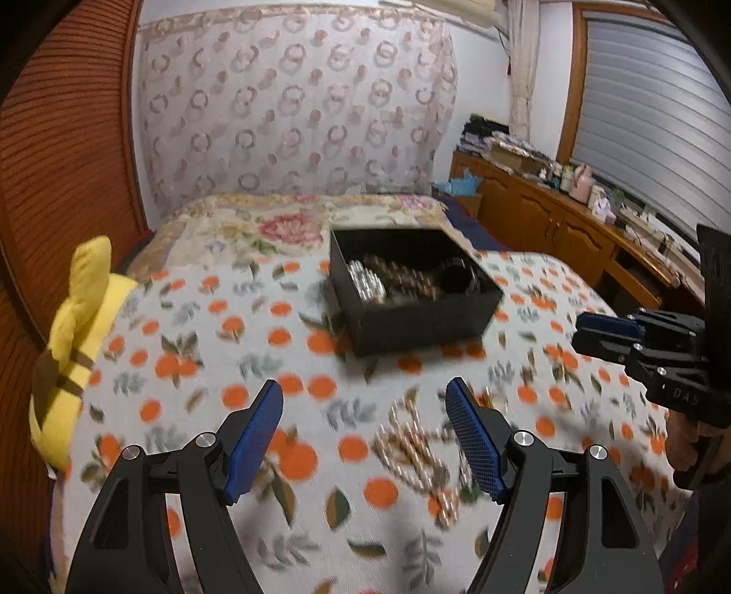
For this image, determine the depth of the orange-print cloth near (206, 338). Answer in cm. Tell me briefly. -> I'd estimate 22 centimeters.
Along the optical axis, what's the offset from the point at (193, 362) to the wooden cabinet near (548, 229)? Answer in cm. Tell me briefly. -> I'd say 110 centimeters.
For the log: distance between the floral bedspread near (256, 229) and the black open box near (457, 315)? Answer in cm. Tell me briefly. -> They're about 100 centimeters apart.
What depth does the camera see the floral bedspread near (256, 229) at? Answer in cm. Tell me briefly. -> Around 102 centimeters.
